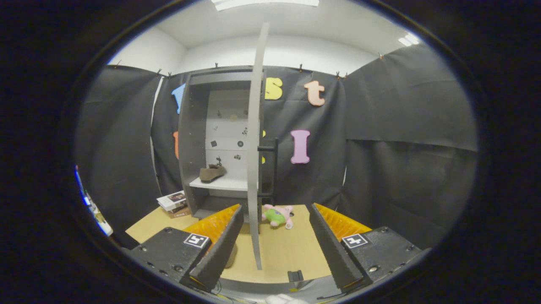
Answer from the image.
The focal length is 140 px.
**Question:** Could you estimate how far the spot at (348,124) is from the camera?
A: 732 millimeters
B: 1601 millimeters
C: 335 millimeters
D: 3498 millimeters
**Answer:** C: 335 millimeters

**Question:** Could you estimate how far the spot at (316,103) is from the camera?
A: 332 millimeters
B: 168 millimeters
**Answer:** A: 332 millimeters

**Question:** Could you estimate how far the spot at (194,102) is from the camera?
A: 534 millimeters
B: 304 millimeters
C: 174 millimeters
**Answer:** C: 174 millimeters

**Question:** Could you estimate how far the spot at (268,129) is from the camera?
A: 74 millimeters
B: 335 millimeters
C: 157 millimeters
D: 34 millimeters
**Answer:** B: 335 millimeters

